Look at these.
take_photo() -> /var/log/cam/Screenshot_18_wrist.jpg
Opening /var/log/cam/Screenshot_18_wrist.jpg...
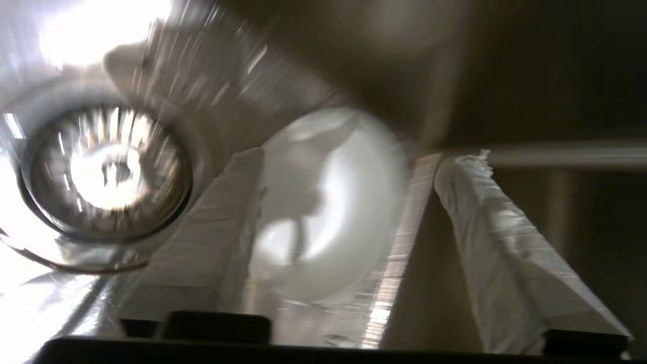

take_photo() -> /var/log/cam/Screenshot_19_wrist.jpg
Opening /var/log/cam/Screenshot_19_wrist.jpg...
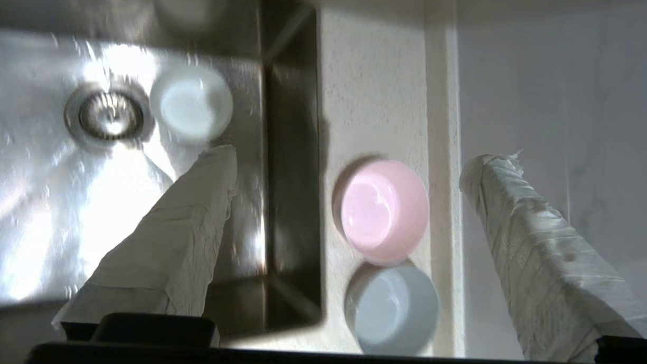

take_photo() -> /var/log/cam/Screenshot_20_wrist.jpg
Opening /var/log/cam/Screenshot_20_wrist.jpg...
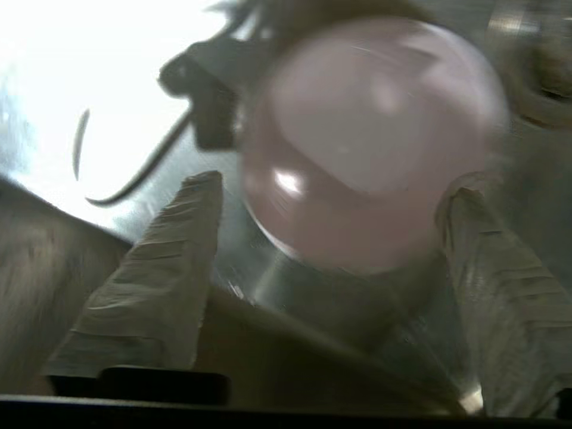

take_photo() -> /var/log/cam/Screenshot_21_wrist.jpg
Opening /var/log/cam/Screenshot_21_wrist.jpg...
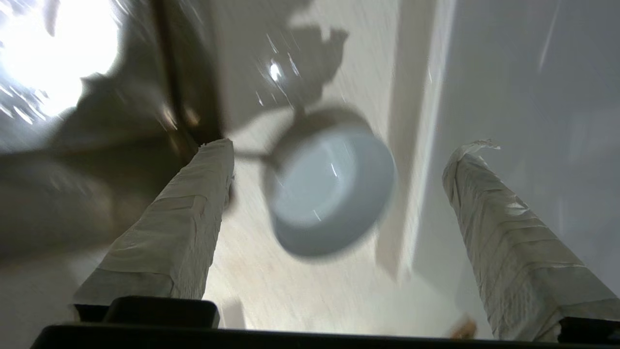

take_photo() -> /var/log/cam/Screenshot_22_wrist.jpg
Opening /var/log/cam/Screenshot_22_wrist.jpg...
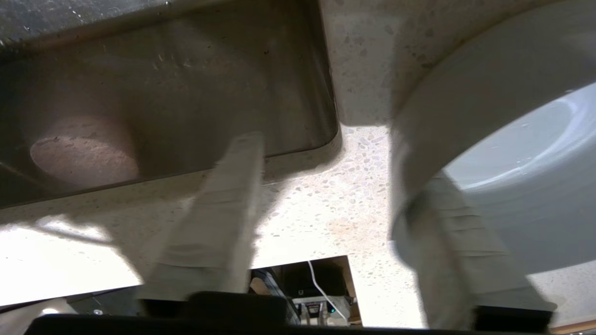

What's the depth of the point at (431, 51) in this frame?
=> 12.2 cm
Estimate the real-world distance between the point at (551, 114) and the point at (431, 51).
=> 7.2 cm
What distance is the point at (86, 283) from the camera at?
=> 23.2 cm
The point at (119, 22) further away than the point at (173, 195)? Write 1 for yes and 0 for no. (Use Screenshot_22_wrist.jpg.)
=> 1
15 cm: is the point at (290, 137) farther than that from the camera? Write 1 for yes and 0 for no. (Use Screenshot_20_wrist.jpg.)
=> 1
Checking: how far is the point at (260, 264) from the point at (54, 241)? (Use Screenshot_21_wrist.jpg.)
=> 16.7 cm
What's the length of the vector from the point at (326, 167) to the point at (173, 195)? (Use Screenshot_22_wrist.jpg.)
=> 8.6 cm
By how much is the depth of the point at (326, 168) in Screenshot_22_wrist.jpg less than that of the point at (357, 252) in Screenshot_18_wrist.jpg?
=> 13.5 cm
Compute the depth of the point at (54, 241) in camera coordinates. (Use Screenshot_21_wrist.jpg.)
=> 22.6 cm
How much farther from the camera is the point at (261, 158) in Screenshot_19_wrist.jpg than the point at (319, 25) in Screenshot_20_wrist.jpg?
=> 38.4 cm
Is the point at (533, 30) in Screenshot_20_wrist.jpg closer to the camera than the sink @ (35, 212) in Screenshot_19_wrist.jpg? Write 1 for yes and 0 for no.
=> 1
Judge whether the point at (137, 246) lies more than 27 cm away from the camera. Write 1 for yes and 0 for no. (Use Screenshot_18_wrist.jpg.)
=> 0
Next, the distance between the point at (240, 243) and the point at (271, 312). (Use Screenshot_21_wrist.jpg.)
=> 10.8 cm
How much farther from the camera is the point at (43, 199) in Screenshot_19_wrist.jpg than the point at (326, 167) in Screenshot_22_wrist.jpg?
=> 31.4 cm
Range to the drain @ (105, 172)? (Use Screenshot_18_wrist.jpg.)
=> 19.8 cm
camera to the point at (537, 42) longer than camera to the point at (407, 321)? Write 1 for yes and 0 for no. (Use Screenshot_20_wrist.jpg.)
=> 0
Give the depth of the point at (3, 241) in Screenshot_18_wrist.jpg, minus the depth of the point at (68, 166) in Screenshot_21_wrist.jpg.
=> -6.0 cm
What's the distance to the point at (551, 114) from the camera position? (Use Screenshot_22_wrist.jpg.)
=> 14.2 cm
